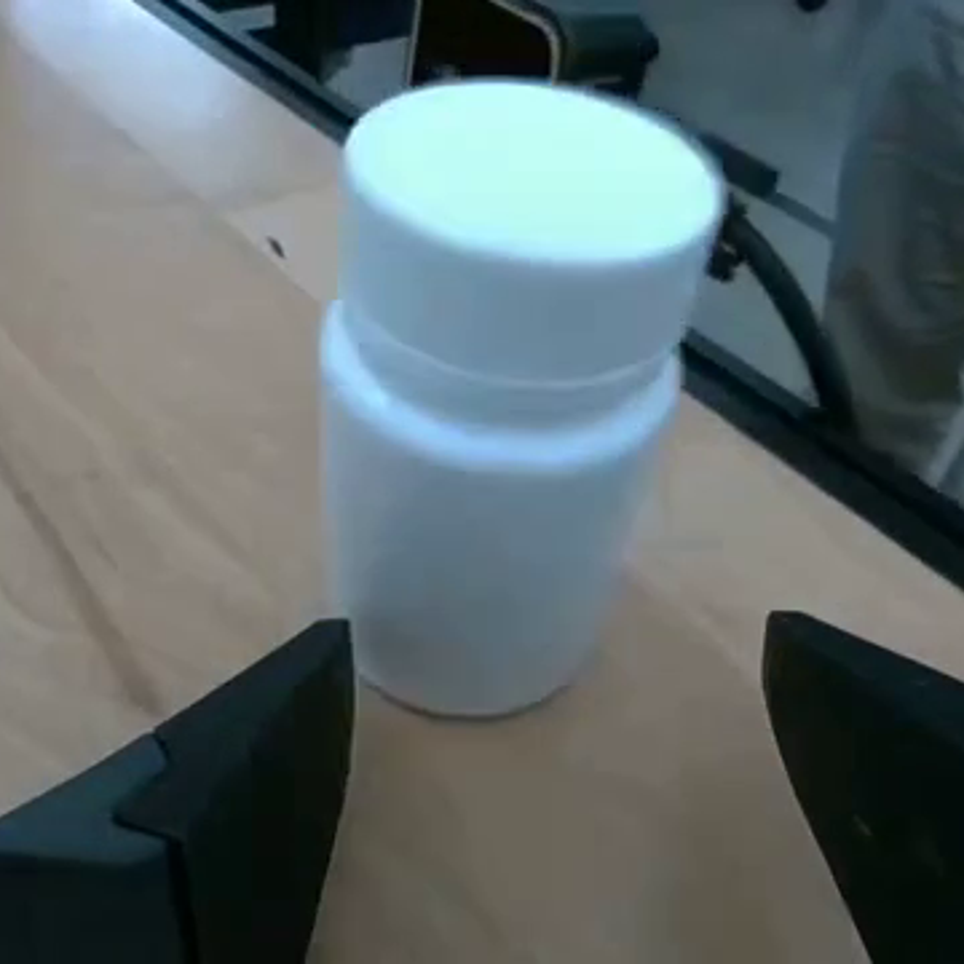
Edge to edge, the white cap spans 3.1 centimetres.
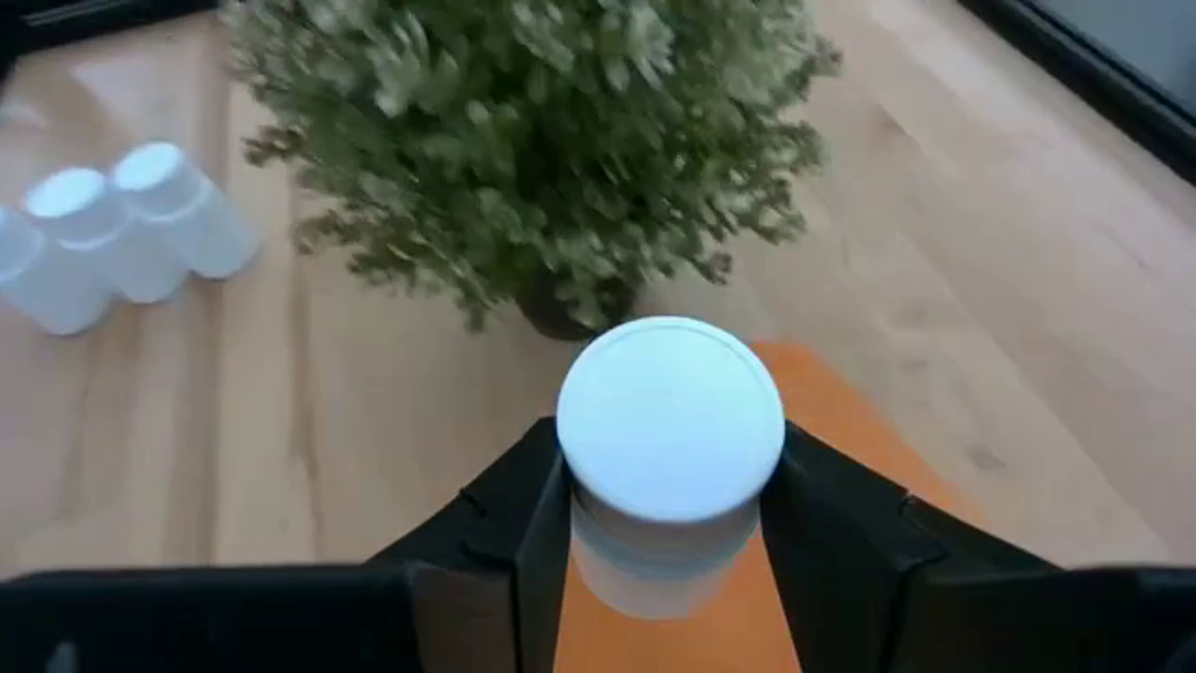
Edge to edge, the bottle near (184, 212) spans 4.0 centimetres.
